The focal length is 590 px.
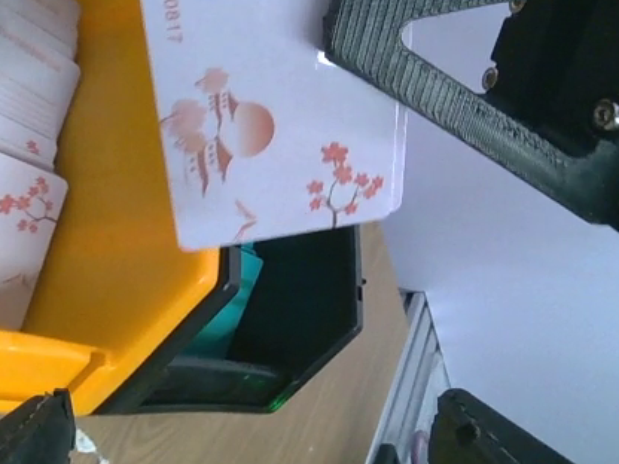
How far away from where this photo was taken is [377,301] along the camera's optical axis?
53.8 centimetres

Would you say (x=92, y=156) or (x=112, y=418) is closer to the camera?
(x=92, y=156)

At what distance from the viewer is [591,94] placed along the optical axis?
133 millimetres

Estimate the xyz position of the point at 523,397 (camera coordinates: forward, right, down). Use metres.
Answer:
(0.699, 0.242, 0.189)

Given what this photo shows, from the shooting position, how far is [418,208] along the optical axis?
0.614 metres

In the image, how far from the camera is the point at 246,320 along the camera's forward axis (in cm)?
29.5

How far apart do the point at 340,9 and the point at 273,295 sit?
0.643ft

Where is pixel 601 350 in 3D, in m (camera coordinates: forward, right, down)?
(0.633, 0.297, 0.121)

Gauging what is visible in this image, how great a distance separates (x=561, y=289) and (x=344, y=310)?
412mm

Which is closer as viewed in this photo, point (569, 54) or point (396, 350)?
point (569, 54)

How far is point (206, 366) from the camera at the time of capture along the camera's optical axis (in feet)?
0.726

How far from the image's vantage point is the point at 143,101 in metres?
0.193

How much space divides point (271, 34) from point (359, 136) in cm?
3.1

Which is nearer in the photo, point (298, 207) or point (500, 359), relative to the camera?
point (298, 207)

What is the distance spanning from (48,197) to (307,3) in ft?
0.385

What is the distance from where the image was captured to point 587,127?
0.441 feet

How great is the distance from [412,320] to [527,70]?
1.654ft

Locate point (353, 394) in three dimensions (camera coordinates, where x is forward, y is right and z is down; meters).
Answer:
(0.465, 0.033, 0.127)

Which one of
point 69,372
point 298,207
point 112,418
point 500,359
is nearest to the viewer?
point 298,207

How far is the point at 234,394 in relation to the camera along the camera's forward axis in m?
0.250

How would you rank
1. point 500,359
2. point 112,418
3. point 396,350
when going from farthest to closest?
point 500,359
point 396,350
point 112,418

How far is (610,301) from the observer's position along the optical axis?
1.978 feet
